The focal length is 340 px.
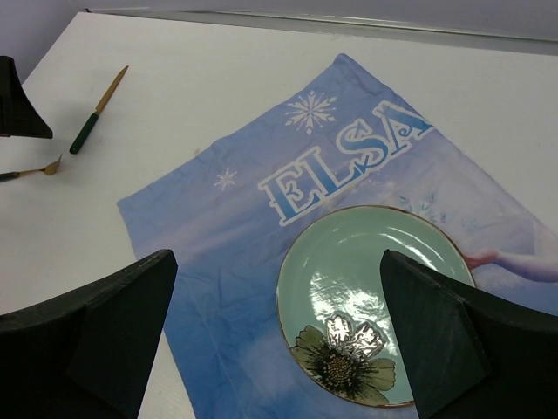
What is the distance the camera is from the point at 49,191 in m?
0.548

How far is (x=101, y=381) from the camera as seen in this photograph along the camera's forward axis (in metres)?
0.089

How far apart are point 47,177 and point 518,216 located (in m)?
0.667

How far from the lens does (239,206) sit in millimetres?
444

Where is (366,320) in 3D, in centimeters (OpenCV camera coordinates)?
(9.2, 11.5, 34.9)

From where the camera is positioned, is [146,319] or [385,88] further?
[385,88]

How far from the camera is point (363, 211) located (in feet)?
1.262

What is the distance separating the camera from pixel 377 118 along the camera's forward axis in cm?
44.8

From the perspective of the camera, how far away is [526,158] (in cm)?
37.9

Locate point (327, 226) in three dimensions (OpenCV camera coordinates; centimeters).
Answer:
(5.8, 2.1, 39.0)

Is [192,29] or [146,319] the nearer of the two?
[146,319]

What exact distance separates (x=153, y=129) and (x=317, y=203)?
30.1 cm

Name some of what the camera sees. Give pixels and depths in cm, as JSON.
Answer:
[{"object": "flowered plate", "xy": [375, 288], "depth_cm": 35.9}]

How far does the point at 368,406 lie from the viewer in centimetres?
31.9

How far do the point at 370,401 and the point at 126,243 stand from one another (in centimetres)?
35.3

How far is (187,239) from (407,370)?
364mm

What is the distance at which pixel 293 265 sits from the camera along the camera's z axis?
0.381 meters

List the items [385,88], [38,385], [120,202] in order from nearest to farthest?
[38,385] < [385,88] < [120,202]
